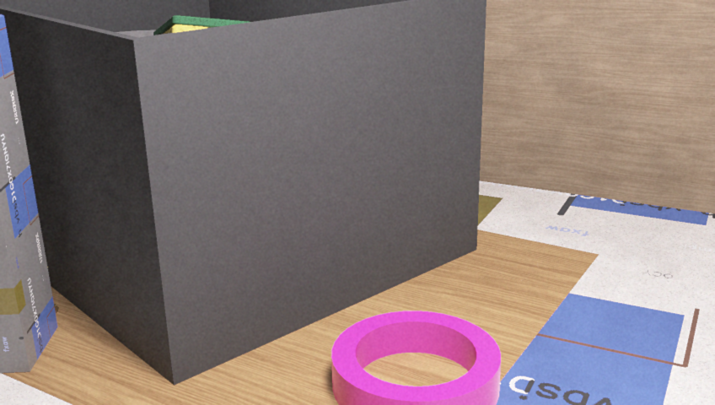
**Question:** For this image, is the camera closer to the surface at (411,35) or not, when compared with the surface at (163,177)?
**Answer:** no

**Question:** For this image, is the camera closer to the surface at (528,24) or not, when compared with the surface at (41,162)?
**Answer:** no

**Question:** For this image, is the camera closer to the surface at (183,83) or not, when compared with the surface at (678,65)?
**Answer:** yes

